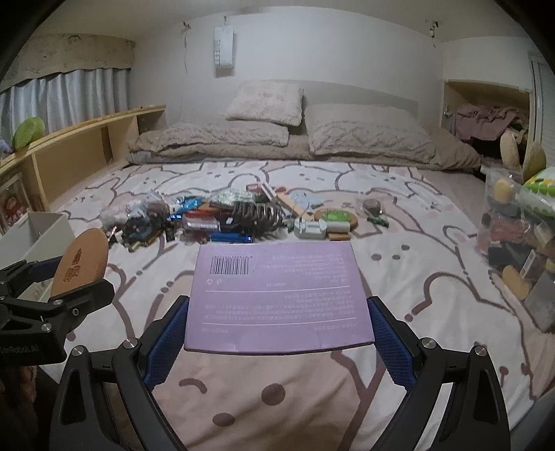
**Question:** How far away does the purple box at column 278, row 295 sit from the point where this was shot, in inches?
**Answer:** The depth is 4.3 inches.

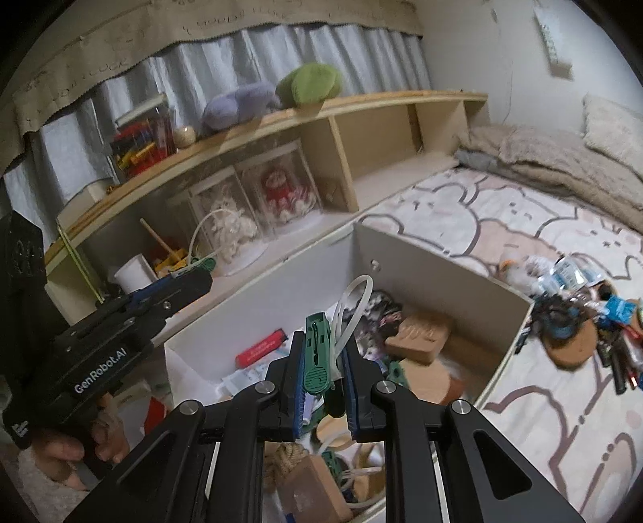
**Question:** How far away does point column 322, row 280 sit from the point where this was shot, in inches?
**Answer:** The depth is 14.1 inches.

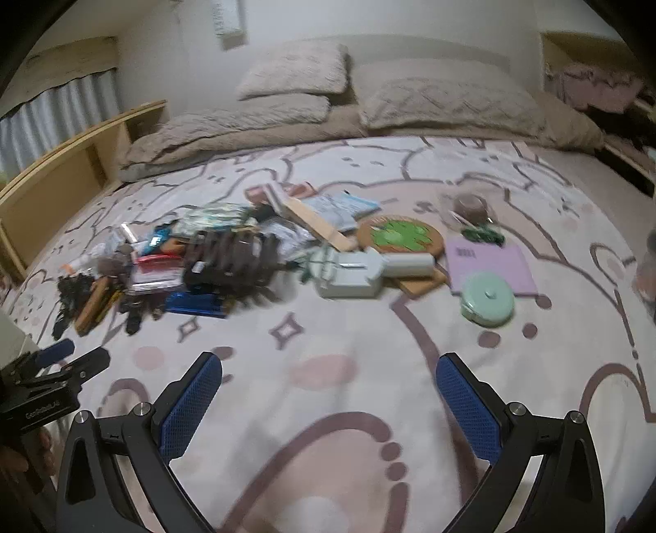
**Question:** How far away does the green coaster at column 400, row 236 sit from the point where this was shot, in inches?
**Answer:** The depth is 10.2 inches.

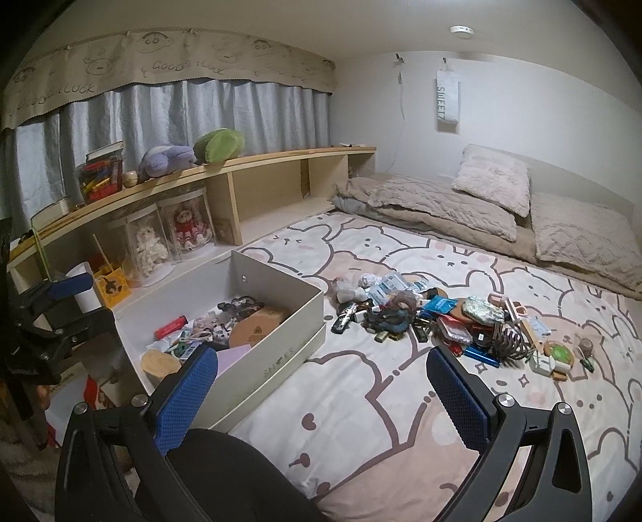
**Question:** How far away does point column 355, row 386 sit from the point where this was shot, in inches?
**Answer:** The depth is 14.9 inches.

